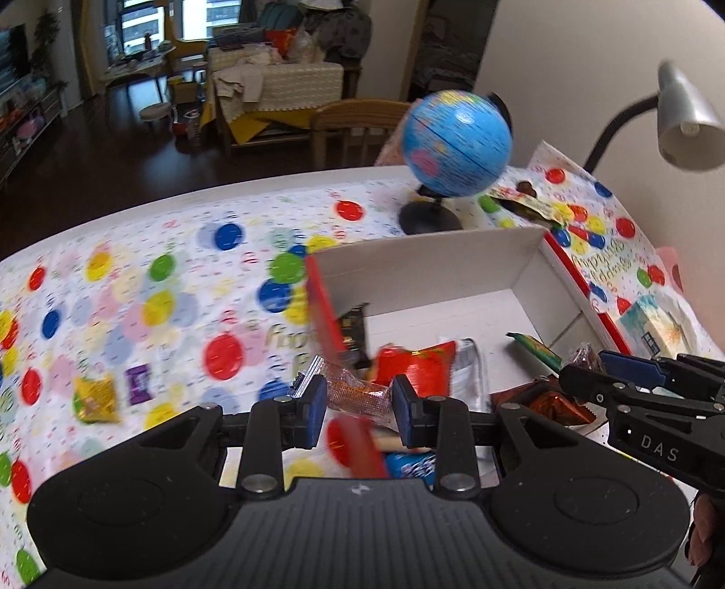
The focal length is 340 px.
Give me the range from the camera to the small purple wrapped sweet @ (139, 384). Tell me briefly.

287 millimeters, roughly.

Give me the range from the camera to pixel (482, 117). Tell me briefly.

327 millimeters, roughly.

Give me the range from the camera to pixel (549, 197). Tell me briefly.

588 millimeters, roughly.

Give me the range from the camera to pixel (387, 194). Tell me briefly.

530 millimeters, roughly.

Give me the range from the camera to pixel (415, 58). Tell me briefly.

1732 millimeters, roughly.

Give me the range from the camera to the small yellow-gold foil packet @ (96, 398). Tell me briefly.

237 millimeters, roughly.

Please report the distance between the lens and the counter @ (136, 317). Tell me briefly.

I'd estimate 334 millimeters.

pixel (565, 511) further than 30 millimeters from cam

yes

